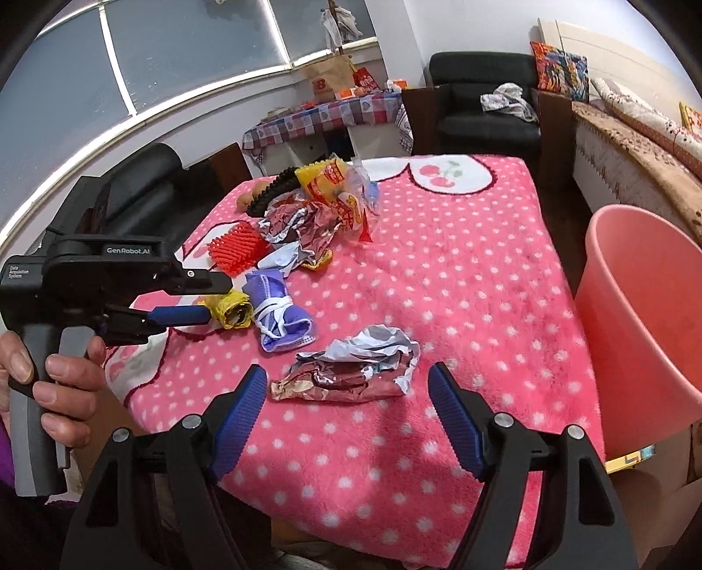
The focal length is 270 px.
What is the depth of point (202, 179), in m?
1.011
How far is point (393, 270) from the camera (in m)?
0.219
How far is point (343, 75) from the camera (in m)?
1.448
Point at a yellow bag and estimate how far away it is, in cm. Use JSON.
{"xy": [231, 309], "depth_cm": 19.2}
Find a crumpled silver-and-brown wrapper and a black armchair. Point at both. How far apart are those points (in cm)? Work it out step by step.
Crumpled silver-and-brown wrapper: at (351, 373), depth ≈ 14.4 cm
Black armchair: at (465, 126), depth ≈ 107.5 cm
Gap in the image plane ≈ 108.5 cm
Depth gap = 107.5 - 14.4 = 93.1 cm
Distance = √(gap in the image plane² + depth gap²) = √(108.5² + 93.1²) = 143.0 cm
